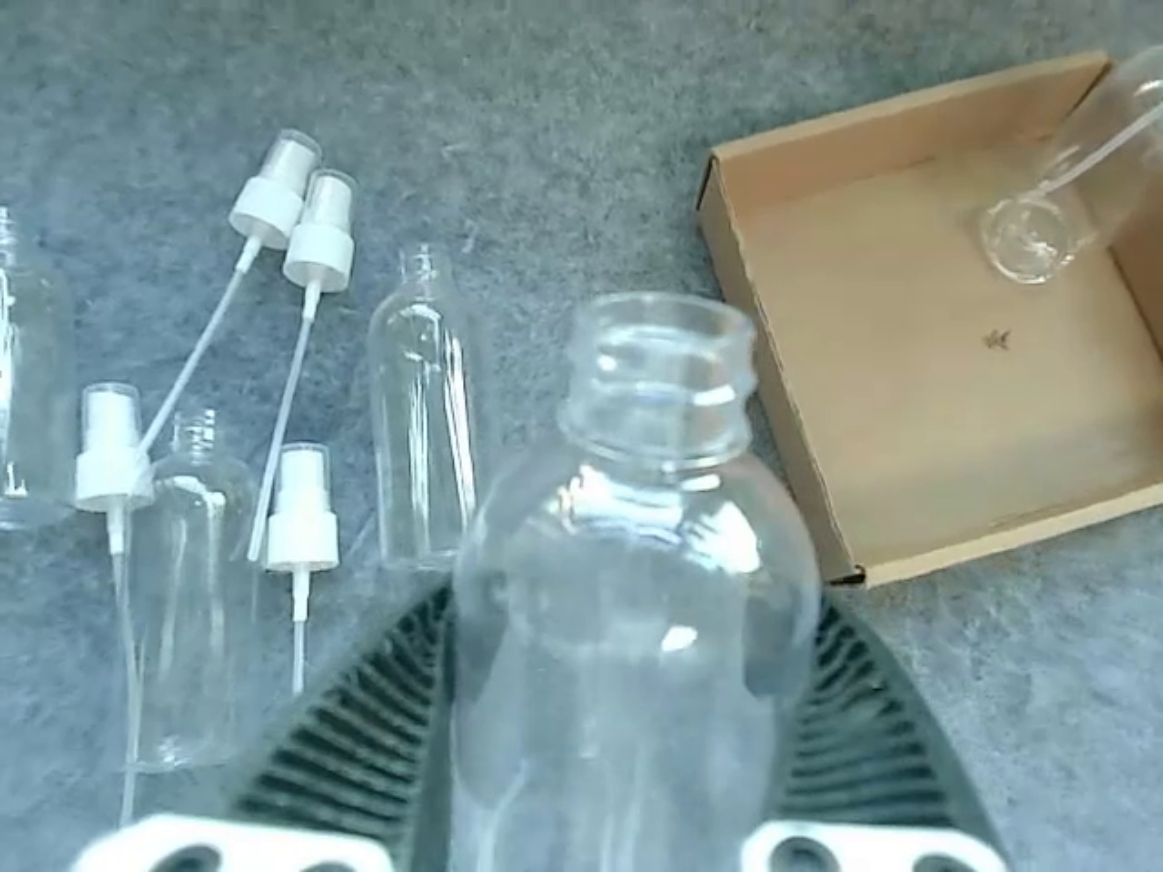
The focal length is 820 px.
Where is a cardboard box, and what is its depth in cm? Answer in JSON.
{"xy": [911, 364], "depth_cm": 30.1}
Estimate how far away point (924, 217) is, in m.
0.32
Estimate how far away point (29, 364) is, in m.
0.29
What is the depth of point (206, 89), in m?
0.33
